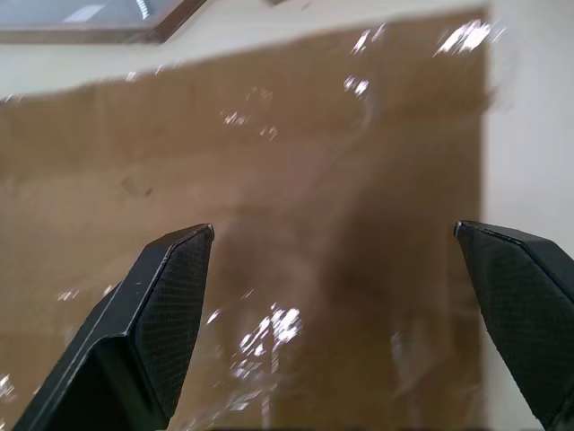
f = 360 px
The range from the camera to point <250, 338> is 111 mm.
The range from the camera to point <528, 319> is 70 mm.
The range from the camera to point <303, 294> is 109 mm.
